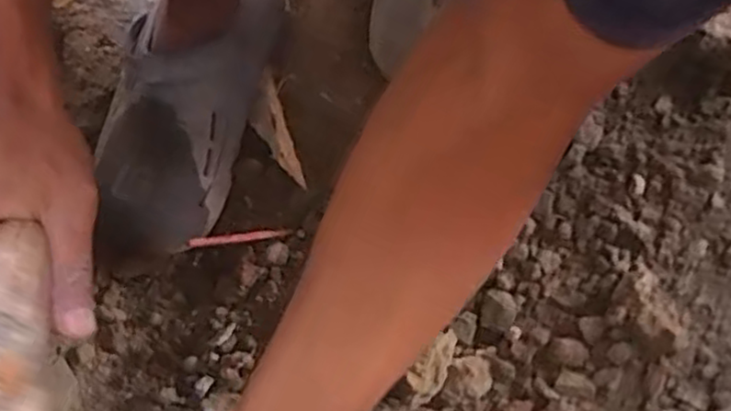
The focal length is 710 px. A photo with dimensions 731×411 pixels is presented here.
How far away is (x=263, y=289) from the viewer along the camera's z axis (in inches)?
20.45

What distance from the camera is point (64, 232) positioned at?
0.309 metres

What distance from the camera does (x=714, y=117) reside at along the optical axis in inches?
19.18

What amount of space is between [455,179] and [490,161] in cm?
1.6

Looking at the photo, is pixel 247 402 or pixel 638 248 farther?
pixel 638 248

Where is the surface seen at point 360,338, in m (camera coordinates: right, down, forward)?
(-0.003, 0.060, 0.321)

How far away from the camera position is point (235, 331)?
507 mm

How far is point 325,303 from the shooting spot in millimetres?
331

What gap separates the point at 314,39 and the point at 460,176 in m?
0.309

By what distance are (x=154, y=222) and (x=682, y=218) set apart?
34.9cm

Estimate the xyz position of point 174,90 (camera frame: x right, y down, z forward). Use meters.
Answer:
(-0.142, -0.085, 0.514)

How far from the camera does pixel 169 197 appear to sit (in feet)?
1.704

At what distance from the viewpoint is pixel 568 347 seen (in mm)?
465

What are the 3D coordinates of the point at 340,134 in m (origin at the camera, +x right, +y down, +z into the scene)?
(-0.022, -0.053, 0.548)

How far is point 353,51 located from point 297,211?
0.133 m

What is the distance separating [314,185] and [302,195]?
0.038 feet

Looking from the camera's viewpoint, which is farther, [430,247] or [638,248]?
[638,248]

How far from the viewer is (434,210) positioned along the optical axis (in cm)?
31.8

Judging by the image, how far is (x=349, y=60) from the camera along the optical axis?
1.851 feet

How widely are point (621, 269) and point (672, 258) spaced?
0.029 metres
